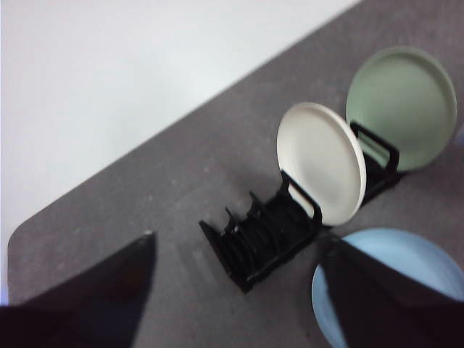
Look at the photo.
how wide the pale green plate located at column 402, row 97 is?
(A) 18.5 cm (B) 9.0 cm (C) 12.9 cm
A
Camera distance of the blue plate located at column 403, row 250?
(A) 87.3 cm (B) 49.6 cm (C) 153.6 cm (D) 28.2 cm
B
